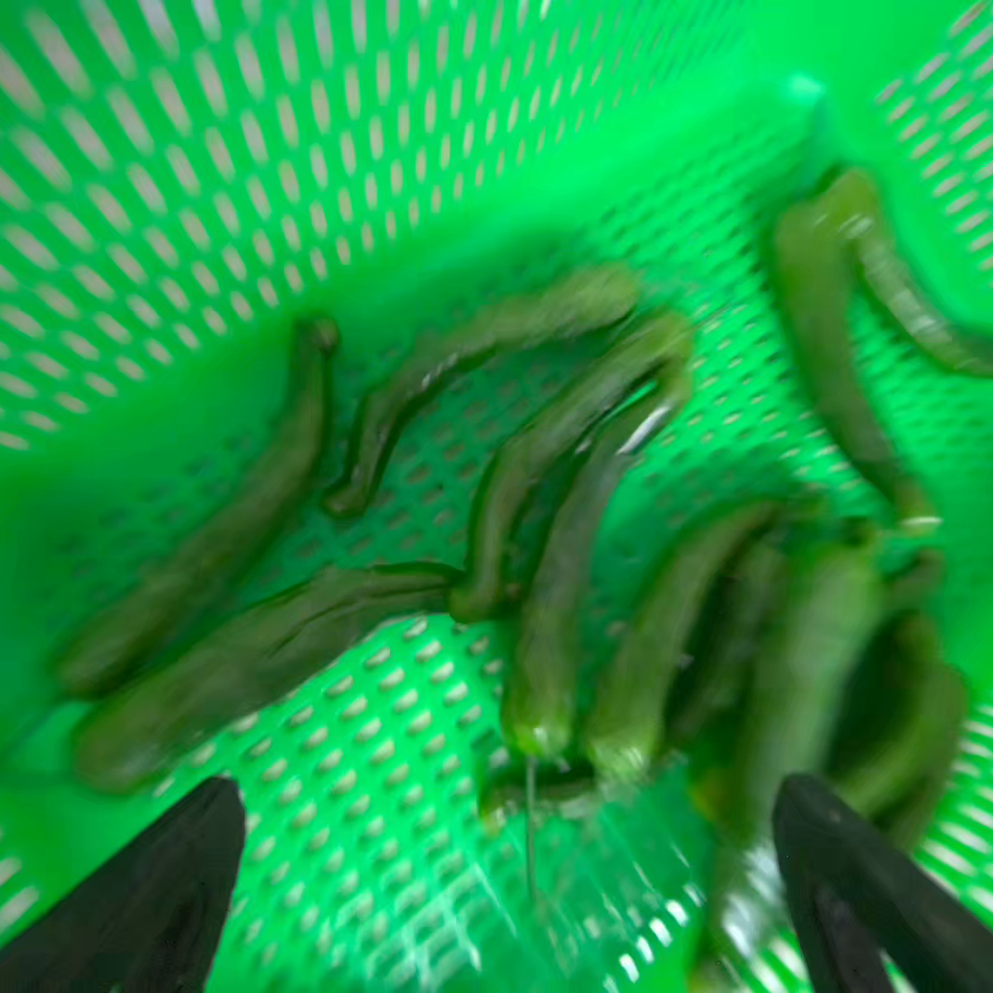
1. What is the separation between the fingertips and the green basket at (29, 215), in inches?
5.0 in.
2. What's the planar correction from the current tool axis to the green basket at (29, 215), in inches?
3.2 in left; 3.3 in up.
